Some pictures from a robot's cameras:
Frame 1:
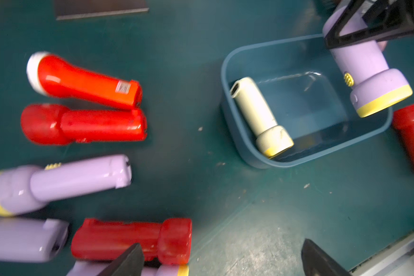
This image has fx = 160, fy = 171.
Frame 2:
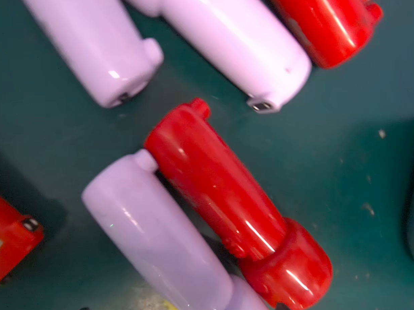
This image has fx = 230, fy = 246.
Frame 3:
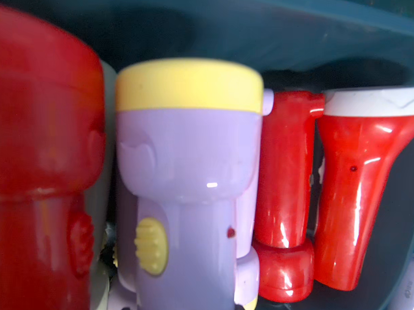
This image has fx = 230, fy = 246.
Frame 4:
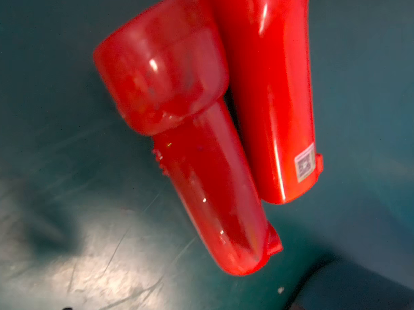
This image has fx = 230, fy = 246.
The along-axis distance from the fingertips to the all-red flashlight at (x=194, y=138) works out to two centimetres.
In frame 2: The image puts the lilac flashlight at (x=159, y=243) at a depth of ten centimetres.
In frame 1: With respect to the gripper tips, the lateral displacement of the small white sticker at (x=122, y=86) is thirteen centimetres left.
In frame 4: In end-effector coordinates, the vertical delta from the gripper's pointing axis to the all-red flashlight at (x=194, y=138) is six centimetres up.
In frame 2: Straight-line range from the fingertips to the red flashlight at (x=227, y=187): five centimetres.
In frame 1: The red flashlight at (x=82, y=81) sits twenty-four centimetres from the gripper's fingertips.
